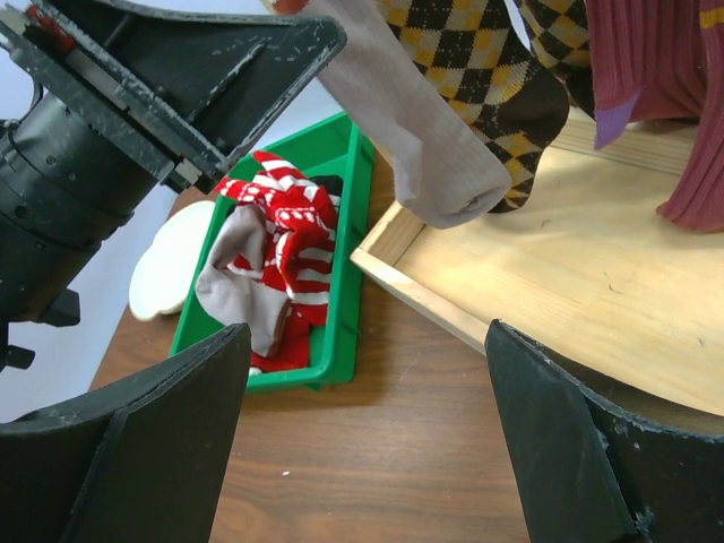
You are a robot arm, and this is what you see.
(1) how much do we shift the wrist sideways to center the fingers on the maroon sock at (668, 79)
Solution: Right 189 mm.
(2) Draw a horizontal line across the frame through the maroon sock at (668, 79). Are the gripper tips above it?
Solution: No.
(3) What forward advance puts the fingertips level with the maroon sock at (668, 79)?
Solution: Roughly 192 mm.
